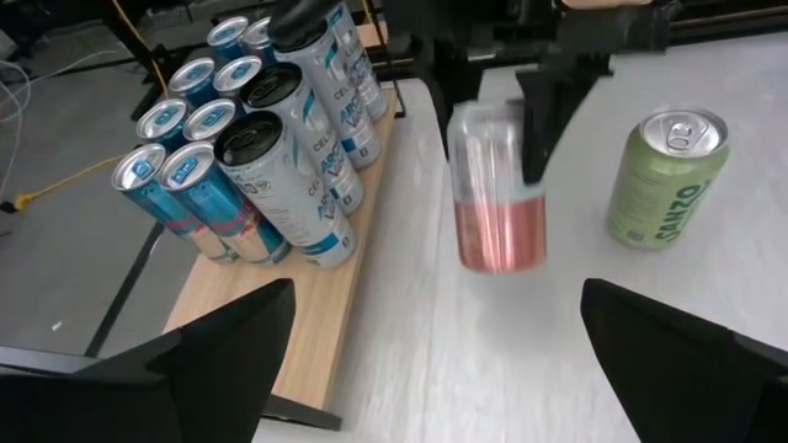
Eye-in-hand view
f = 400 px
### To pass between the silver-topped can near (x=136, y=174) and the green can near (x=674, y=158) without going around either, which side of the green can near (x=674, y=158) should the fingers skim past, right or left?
left

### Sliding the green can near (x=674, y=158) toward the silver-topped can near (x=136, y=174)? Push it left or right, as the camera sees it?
left

